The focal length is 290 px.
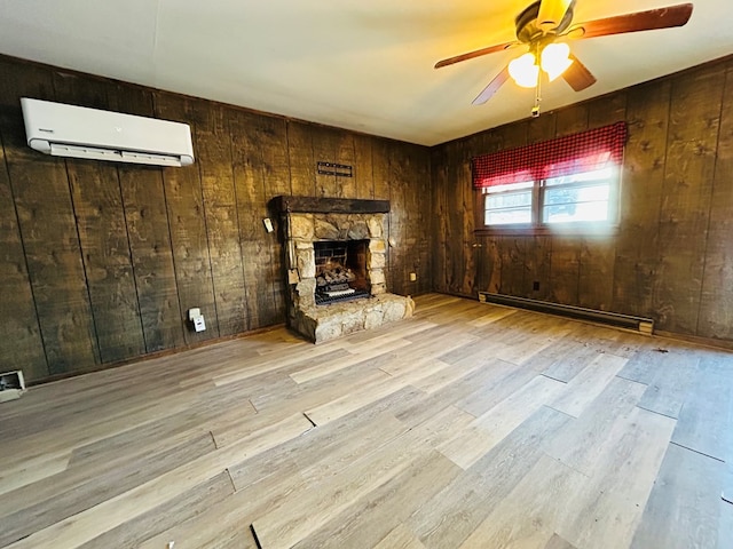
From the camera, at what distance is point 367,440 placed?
5.19 feet

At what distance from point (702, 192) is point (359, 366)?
332 centimetres

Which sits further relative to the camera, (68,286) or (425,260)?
(425,260)

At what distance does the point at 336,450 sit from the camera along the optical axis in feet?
5.01

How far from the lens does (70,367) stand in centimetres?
240

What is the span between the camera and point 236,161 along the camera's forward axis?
9.87 feet

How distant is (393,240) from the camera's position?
14.3ft

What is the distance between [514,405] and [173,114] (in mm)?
3652

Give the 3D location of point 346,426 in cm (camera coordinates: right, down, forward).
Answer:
(-12, 89, 170)

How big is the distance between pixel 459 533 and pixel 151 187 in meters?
3.28

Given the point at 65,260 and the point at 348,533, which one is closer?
the point at 348,533

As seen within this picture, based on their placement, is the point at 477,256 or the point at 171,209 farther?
the point at 477,256

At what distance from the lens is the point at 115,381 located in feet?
7.64

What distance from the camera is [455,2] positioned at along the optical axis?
1.66 metres

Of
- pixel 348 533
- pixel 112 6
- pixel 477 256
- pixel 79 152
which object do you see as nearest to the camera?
pixel 348 533

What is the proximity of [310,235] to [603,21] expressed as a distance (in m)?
2.72

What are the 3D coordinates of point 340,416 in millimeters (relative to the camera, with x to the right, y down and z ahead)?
(-158, 877, 1786)

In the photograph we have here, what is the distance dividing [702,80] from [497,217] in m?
2.05

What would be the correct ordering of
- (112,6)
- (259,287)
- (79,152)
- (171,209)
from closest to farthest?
1. (112,6)
2. (79,152)
3. (171,209)
4. (259,287)

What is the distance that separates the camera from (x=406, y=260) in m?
4.56

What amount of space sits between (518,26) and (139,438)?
3.29 metres

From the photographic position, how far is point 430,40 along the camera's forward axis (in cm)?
200

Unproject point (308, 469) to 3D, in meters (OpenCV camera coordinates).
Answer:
(-0.28, 0.95, 1.42)
